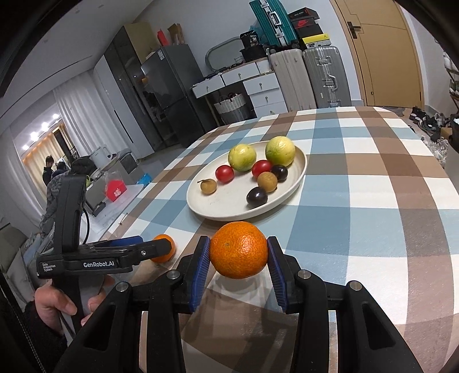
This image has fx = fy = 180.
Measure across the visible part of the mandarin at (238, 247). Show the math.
Physical size ~ 3.9 cm
Endpoints: (238, 221), (238, 279)
Apparent size = 279 - 221 = 58 px
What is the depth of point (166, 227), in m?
0.28
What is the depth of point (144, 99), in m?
2.12
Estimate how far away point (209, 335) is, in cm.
12.5
